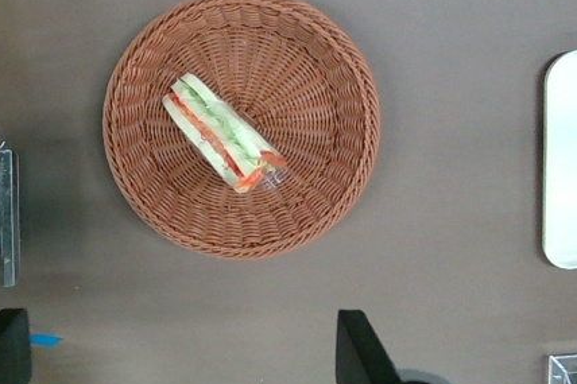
Which of the sandwich or the round reddish-brown wicker basket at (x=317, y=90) is nearest the gripper's fingertips?

sandwich

